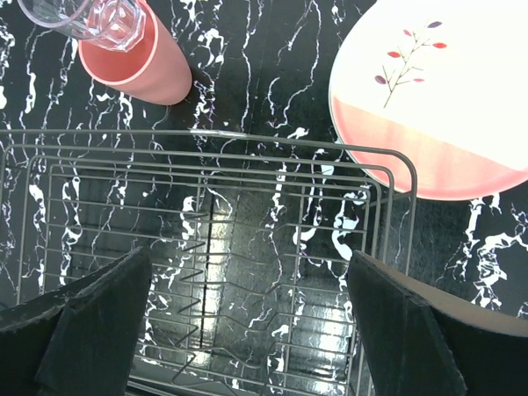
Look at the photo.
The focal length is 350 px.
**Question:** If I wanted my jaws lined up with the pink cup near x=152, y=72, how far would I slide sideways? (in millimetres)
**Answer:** The lateral offset of the pink cup near x=152, y=72 from the gripper fingertips is 84 mm to the left.

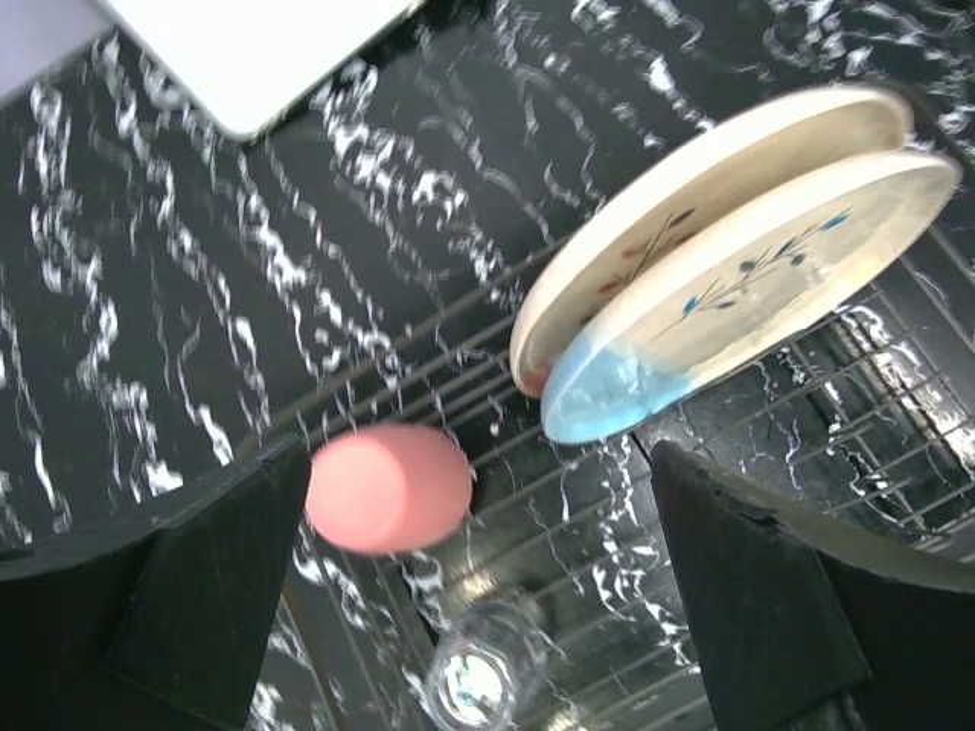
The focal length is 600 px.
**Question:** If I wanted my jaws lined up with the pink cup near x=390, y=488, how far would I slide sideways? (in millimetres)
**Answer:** The lateral offset of the pink cup near x=390, y=488 from the gripper fingertips is 45 mm to the left.

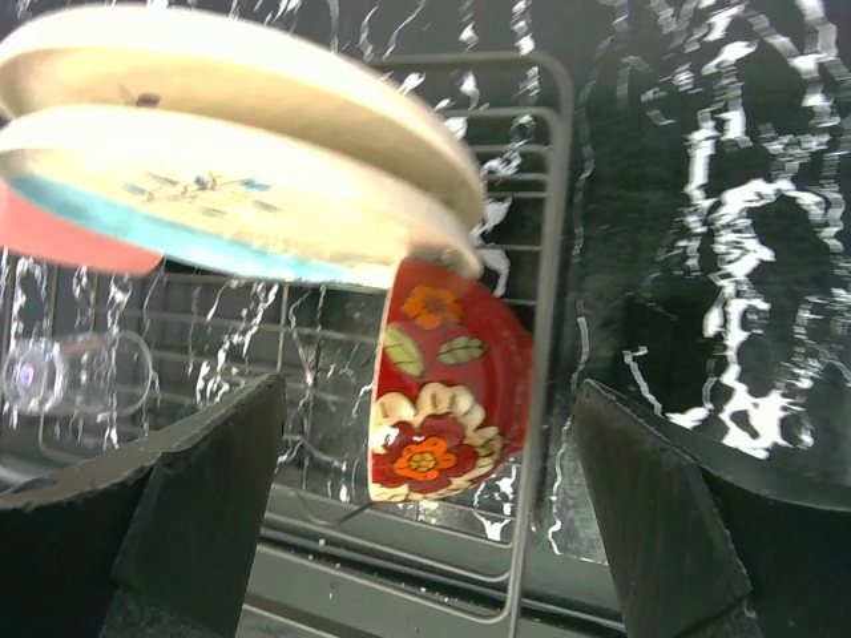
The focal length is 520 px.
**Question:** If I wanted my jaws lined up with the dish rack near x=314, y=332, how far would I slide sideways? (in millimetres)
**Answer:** The lateral offset of the dish rack near x=314, y=332 from the gripper fingertips is 80 mm to the left.

